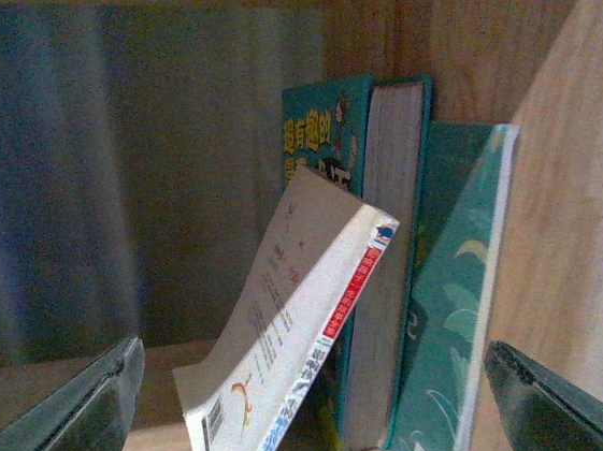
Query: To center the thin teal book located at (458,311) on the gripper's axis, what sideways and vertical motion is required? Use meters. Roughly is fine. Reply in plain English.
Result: To line the gripper up with the thin teal book located at (458,311) in its own frame, it should move 0.09 m to the right and 0.06 m down.
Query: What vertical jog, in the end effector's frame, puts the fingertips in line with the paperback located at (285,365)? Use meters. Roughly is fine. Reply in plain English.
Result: The gripper's vertical error to the paperback located at (285,365), expressed in its own frame, is 0.09 m down.
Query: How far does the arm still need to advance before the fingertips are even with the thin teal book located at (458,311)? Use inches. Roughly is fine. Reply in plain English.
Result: Only counting the approach direction, the thin teal book located at (458,311) is forward of the fingertip plane by 4 in.
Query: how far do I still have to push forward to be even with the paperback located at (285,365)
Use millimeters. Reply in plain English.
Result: The along-axis distance from the fingertips to the paperback located at (285,365) works out to 92 mm.
